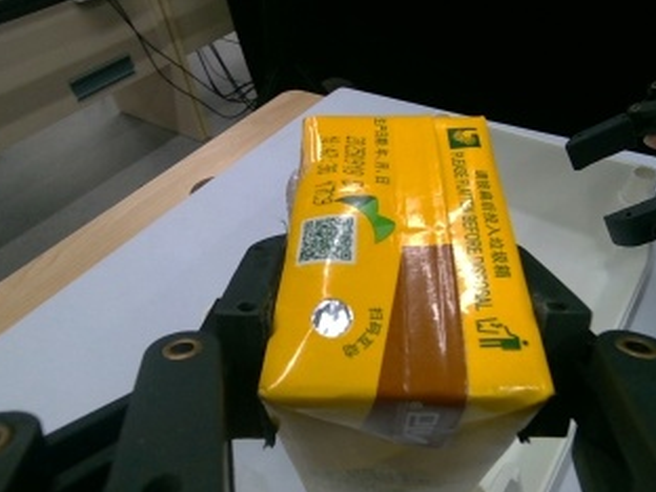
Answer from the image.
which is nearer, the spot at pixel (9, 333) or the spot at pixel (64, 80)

spot at pixel (9, 333)

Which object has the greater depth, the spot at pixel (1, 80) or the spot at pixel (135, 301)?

spot at pixel (1, 80)

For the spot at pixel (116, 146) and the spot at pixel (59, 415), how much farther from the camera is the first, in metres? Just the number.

1.412

